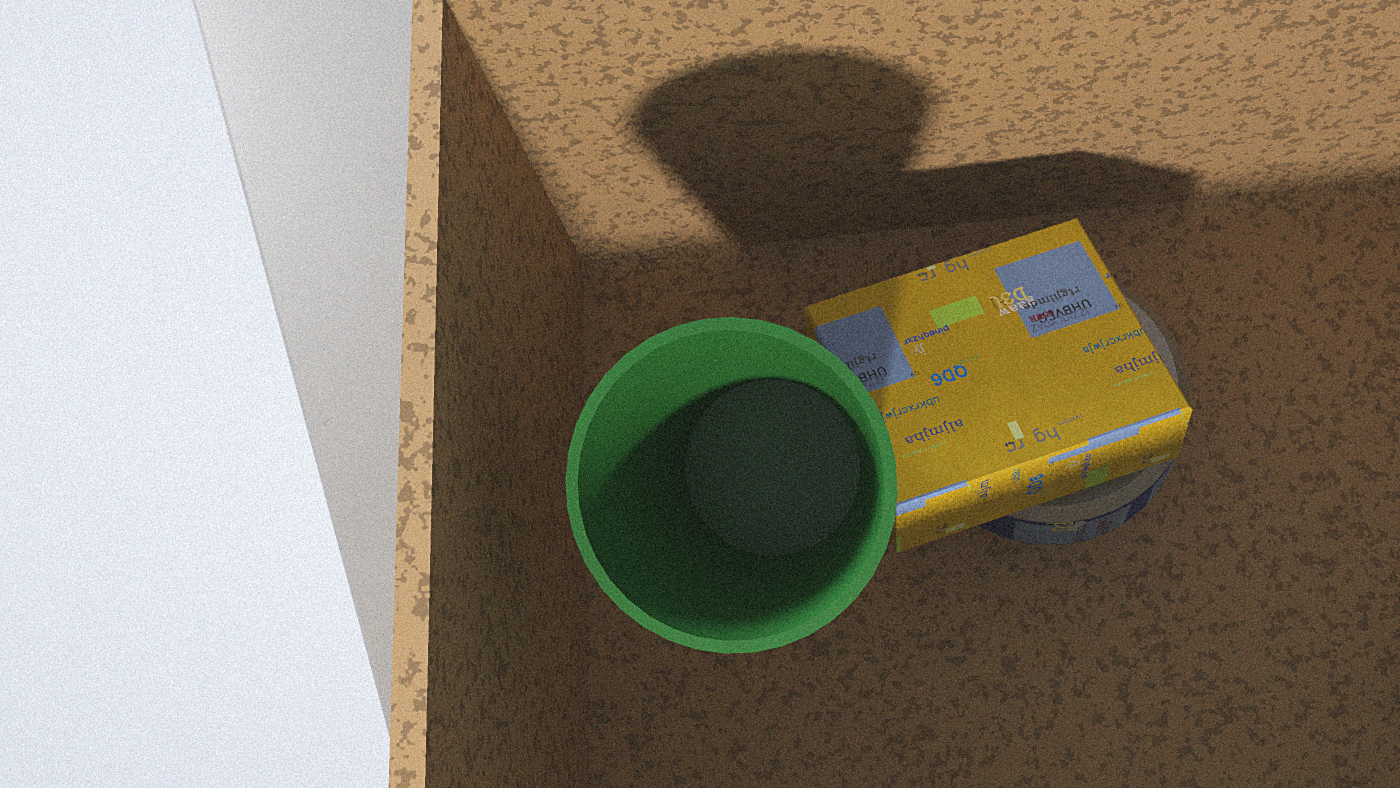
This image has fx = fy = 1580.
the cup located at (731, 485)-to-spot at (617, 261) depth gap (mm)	120
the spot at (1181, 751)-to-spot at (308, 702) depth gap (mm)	794
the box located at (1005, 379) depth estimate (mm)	452
